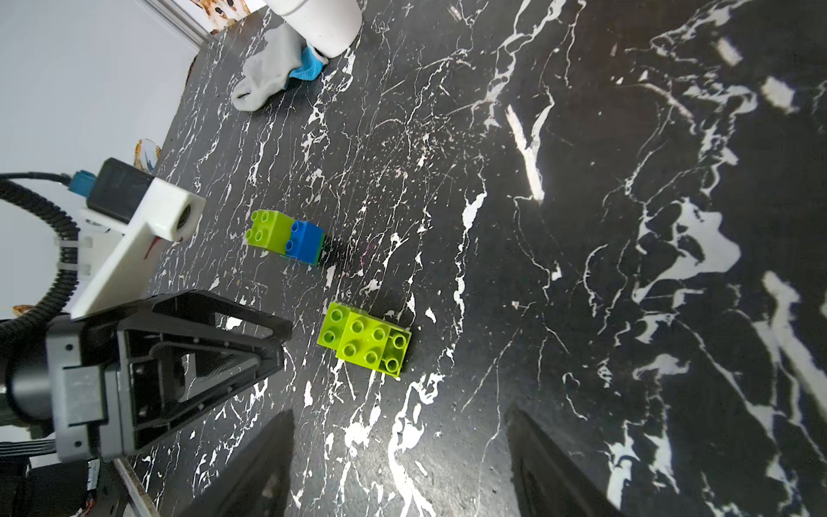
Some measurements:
- Which lateral side of the fingertips, as seen in the photo, is the blue brick at [303, 246] on?
- left
- would sliding the gripper to the right take it further from the lime-green brick at [368, 341]? True or false?
- true
- On screen, relative to the lime-green brick at [368, 341], is the blue brick at [303, 246] up or down?
- up
